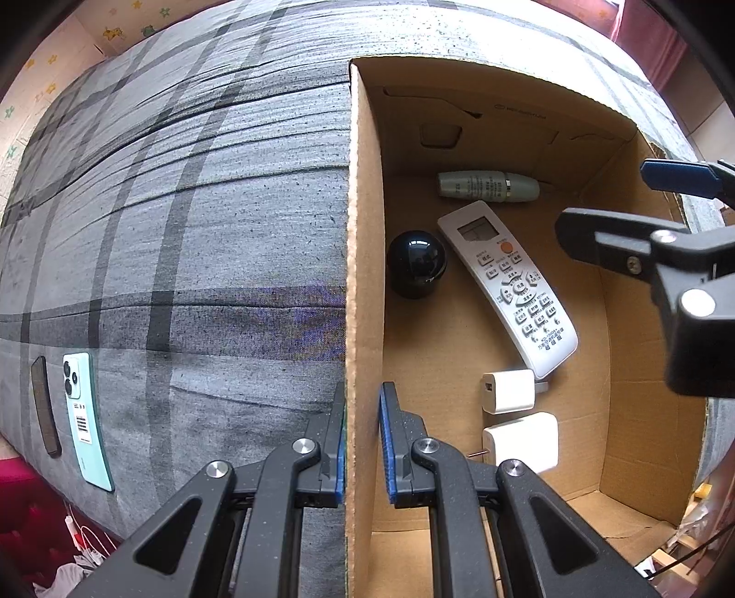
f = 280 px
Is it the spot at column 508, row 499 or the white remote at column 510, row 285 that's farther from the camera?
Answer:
The white remote at column 510, row 285.
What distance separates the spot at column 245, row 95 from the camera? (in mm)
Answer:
Around 249 millimetres.
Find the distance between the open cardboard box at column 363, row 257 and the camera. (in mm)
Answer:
Around 95 millimetres.
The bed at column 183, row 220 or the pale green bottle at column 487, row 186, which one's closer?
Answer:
The pale green bottle.
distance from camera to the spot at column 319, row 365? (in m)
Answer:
Around 0.192 metres.
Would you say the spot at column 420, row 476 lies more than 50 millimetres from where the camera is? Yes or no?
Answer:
Yes.
